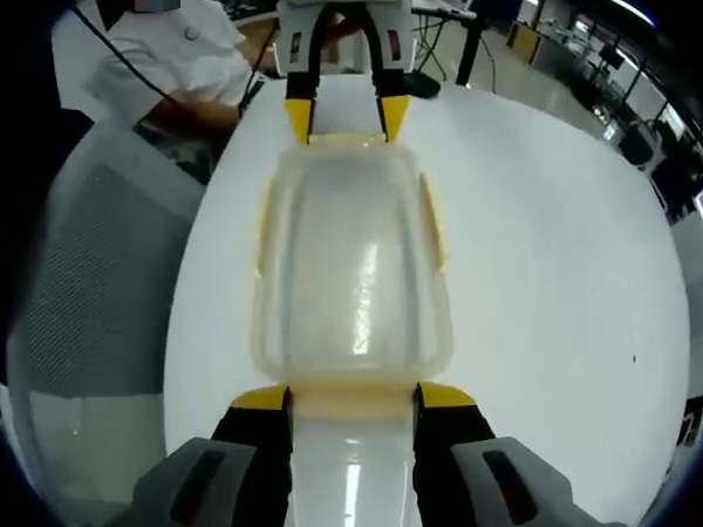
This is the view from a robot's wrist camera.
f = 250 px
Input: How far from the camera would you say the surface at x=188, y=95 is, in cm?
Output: 38.9
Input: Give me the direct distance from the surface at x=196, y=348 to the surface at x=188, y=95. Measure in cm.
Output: 57.3
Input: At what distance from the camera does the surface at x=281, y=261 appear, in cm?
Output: 18.5
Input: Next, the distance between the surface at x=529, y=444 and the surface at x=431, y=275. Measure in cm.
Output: 20.1
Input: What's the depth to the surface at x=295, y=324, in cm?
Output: 16.5
